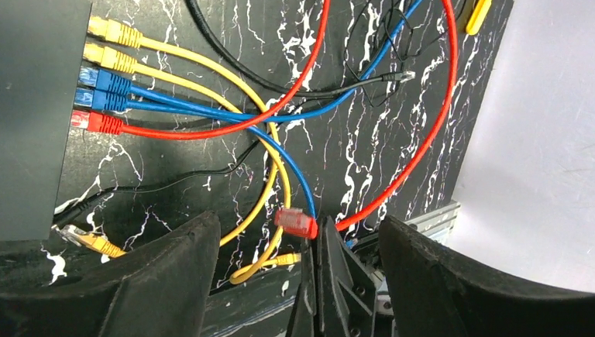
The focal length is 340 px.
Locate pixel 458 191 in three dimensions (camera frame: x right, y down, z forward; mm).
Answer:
(377, 55, 774)

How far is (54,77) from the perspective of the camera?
0.202 metres

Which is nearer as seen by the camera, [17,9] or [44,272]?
[17,9]

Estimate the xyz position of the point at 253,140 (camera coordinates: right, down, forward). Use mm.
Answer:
(-44, -28, 344)

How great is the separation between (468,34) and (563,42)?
0.206 m

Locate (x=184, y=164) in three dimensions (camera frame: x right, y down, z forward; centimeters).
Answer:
(-10.1, -0.3, 30.3)

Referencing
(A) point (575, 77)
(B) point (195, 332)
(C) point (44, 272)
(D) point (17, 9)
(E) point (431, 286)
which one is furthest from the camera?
(A) point (575, 77)

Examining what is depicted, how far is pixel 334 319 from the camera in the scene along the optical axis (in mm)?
193

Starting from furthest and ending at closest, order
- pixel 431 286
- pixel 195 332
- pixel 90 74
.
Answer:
pixel 90 74
pixel 195 332
pixel 431 286

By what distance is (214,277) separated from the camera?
37.2cm

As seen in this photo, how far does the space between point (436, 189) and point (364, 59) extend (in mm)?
383

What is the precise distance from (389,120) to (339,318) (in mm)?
353

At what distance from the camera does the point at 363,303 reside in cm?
23.5

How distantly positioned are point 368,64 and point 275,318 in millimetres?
365

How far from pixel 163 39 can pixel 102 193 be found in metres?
0.129

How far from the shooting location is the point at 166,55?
26.3 centimetres

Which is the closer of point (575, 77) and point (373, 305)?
point (373, 305)

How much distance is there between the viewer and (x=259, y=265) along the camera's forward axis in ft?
1.211

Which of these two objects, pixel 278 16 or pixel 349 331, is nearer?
pixel 349 331

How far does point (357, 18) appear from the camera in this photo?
357 mm

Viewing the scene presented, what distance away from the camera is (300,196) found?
0.418m

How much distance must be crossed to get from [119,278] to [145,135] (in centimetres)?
20.3

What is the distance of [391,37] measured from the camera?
416mm
